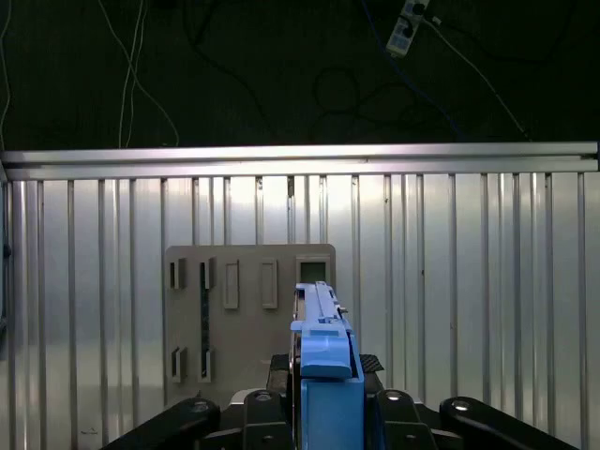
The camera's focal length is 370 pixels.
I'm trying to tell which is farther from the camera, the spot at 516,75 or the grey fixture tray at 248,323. The farther one is the spot at 516,75.
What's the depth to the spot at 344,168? I'd say 45.9 centimetres.
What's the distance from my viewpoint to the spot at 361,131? 126.7 centimetres or so.
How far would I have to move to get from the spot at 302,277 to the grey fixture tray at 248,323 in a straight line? Estimated: 8.9 centimetres.
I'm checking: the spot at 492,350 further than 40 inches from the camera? No
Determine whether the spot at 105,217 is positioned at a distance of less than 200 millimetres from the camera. No
